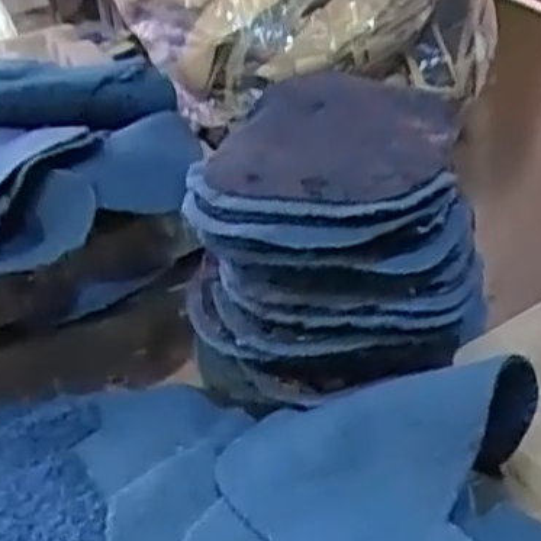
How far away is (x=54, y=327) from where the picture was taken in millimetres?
554

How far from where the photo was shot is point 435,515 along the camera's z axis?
38.0 cm

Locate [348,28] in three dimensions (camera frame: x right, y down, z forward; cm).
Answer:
(5.3, -16.3, 63.2)

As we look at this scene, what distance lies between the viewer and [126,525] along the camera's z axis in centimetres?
40.9

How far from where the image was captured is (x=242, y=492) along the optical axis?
415 mm

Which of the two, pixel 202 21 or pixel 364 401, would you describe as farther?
pixel 202 21

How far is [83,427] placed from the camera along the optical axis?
46.5cm

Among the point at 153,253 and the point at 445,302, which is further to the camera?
the point at 153,253

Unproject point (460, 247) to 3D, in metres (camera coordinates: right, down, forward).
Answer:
(0.091, -0.011, 0.446)

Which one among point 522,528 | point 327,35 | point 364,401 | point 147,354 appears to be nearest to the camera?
point 522,528

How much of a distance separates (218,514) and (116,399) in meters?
0.108

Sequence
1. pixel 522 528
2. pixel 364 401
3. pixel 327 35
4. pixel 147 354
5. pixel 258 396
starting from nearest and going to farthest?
pixel 522 528, pixel 364 401, pixel 258 396, pixel 147 354, pixel 327 35

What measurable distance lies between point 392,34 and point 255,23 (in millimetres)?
96

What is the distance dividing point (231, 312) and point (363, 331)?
0.226ft

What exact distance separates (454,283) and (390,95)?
5.36 inches

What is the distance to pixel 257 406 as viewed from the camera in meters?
0.474

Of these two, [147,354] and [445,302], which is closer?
[445,302]

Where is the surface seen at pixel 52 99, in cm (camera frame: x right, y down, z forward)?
(-14.4, -11.4, 63.6)

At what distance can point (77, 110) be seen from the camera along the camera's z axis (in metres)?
0.633

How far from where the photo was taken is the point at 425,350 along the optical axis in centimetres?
44.2

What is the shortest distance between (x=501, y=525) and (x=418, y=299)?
105 mm

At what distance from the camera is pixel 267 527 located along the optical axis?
0.391 m

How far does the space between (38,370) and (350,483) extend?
218mm
